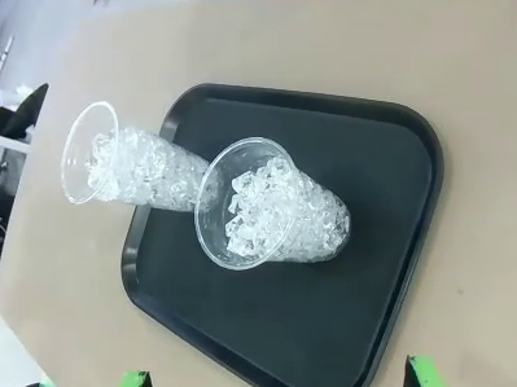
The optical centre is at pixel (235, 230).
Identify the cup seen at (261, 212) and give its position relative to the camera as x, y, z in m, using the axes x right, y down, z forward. 0.019, -0.012, 0.314
